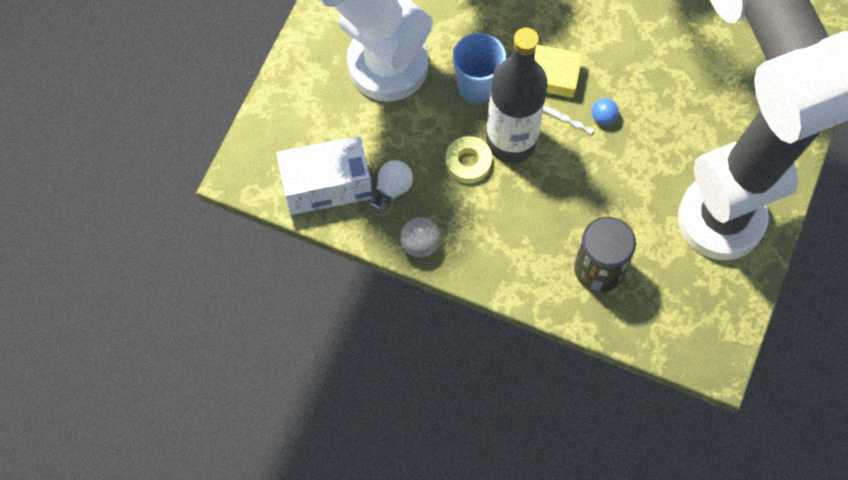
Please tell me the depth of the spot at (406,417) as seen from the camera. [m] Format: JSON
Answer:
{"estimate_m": 2.74}
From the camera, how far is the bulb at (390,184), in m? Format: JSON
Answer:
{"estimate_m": 1.91}
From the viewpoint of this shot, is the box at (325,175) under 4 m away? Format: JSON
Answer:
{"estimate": true}
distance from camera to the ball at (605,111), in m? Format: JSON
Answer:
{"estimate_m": 1.95}
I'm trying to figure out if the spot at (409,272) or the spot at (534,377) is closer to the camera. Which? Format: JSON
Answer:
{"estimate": "spot at (409,272)"}
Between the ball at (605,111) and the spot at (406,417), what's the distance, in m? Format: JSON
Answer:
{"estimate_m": 1.01}
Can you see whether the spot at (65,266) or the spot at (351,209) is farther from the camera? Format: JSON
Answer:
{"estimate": "spot at (65,266)"}
